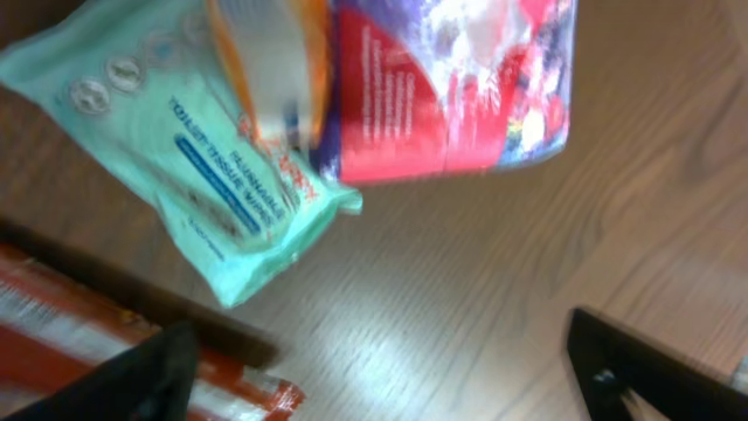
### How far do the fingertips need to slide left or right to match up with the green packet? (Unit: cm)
left: 9.2

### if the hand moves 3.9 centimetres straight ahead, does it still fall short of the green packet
yep

